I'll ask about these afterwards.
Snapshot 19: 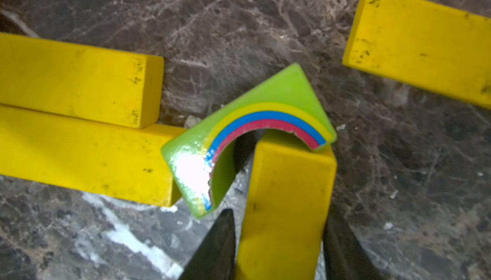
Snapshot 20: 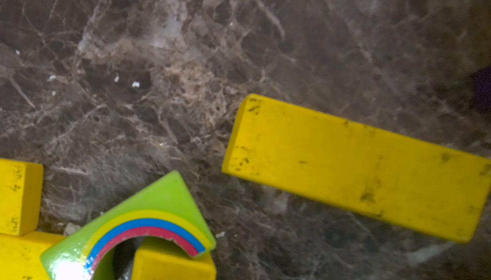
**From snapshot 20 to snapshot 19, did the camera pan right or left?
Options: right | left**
left

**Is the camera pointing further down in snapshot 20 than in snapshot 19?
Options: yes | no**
no

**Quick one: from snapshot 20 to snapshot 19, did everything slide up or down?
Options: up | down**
up

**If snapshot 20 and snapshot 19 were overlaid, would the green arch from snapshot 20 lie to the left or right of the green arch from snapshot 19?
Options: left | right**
left

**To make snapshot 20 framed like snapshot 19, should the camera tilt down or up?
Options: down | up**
down

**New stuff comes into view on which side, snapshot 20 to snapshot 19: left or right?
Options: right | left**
left

